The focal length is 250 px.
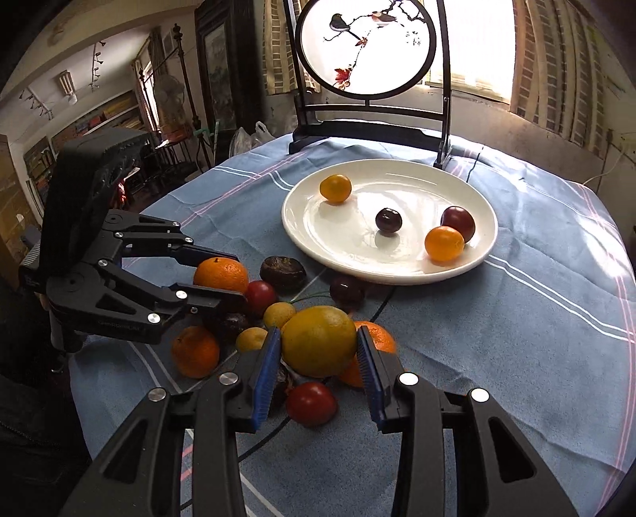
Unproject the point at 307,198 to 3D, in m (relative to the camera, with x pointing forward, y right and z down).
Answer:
(0.314, -0.016, -0.096)

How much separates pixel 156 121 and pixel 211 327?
3964 mm

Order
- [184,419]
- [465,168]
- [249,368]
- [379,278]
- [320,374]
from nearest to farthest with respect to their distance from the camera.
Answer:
[184,419] < [249,368] < [320,374] < [379,278] < [465,168]

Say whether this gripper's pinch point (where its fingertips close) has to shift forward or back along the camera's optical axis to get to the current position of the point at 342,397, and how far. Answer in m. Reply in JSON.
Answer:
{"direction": "forward", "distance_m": 0.022}

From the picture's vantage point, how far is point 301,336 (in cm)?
11.5

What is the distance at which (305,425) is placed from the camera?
0.431 feet

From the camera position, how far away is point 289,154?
537 millimetres

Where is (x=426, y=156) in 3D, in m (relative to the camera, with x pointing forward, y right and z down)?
(0.448, 0.228, -0.245)

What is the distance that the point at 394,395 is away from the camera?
2.80 inches

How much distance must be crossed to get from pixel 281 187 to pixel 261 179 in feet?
0.13

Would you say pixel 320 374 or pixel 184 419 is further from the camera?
pixel 320 374

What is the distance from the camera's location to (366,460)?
11.7 cm

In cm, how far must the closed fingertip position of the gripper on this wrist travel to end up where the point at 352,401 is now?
6.0

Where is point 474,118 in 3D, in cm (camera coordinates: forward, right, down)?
(75.1, 67.0, -66.2)

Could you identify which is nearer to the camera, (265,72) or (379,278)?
(379,278)

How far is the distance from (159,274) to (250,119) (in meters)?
1.53

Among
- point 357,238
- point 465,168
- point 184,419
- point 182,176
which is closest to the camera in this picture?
point 184,419

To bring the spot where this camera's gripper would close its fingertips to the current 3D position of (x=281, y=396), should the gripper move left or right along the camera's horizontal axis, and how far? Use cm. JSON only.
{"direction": "left", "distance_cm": 2.5}

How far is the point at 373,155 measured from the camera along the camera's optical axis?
46.6 cm

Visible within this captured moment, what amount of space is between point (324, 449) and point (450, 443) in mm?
82

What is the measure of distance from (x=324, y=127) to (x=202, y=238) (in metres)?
0.41

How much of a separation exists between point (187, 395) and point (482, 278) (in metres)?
0.26

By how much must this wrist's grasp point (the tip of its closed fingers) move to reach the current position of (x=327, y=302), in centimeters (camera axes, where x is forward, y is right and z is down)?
(8.6, 0.6, -0.8)

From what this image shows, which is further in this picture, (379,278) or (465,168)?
(465,168)

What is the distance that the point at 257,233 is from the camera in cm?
29.5

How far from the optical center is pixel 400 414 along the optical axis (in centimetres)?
6.2

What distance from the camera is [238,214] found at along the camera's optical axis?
13.35 inches
